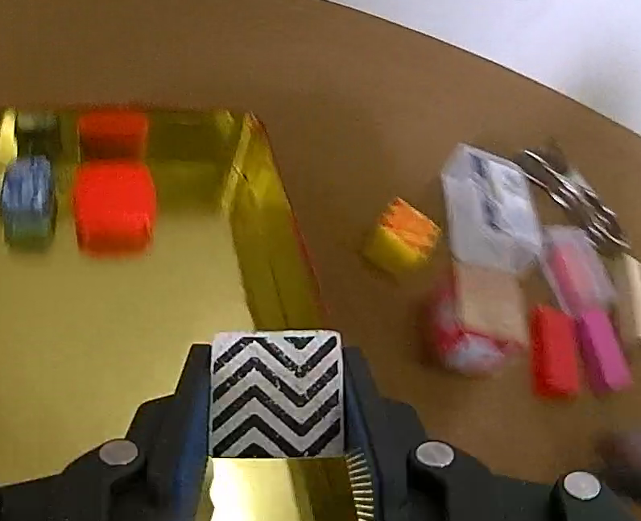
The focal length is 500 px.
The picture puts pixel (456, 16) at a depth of 50cm.
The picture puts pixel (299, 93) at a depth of 38cm.
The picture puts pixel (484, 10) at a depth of 49cm.
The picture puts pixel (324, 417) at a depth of 11cm.
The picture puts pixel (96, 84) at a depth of 32cm.
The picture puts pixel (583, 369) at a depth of 31cm.
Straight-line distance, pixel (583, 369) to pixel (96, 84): 41cm.
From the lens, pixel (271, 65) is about 39cm away.
